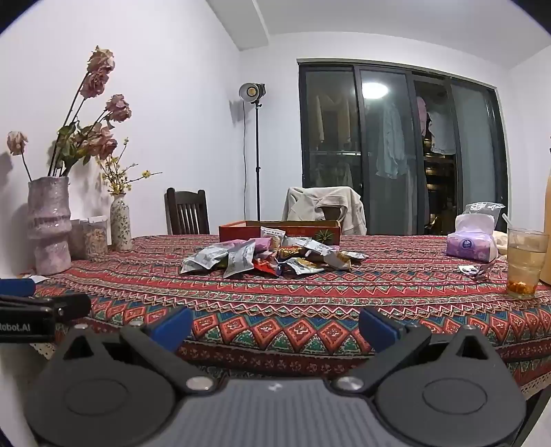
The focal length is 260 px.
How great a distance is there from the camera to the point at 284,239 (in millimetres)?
629

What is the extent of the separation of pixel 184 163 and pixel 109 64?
963 millimetres

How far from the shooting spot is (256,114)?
2039mm

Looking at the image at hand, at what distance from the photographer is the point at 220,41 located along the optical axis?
159.2cm

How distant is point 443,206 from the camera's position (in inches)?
110.99

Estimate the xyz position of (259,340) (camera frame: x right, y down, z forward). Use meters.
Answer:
(-0.018, 0.094, 0.246)

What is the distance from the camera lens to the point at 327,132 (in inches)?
88.53

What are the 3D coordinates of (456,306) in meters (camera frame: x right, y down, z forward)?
(0.236, 0.078, 0.270)

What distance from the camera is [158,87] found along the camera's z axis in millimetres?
1003

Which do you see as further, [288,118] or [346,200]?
[288,118]

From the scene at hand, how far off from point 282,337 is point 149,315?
0.170m

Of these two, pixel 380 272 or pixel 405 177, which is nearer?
pixel 380 272

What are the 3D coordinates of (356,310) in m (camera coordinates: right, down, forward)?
(0.099, 0.077, 0.299)

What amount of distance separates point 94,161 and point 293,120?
181.6 cm

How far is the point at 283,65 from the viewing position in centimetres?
201.0

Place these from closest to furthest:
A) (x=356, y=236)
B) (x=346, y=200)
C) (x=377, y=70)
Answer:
(x=356, y=236) → (x=346, y=200) → (x=377, y=70)

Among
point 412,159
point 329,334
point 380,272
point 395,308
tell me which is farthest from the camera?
point 412,159

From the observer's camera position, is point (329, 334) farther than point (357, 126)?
No

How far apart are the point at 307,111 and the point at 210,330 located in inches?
94.39

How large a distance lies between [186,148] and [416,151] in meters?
2.024

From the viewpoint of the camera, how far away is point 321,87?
2147mm

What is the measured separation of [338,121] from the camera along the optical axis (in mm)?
2215

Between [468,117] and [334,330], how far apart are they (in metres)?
2.897
